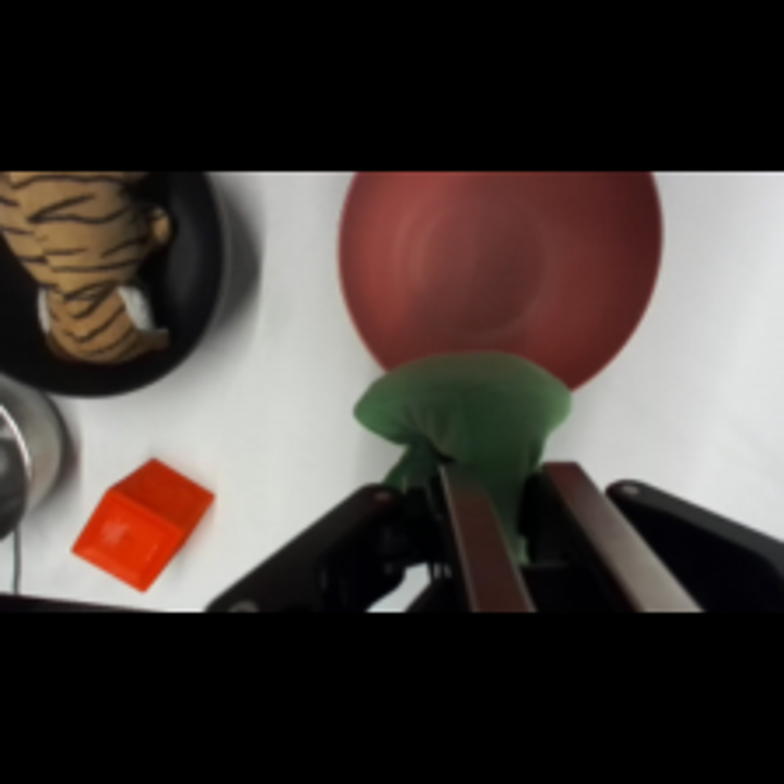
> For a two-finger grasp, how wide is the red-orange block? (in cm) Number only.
5.7
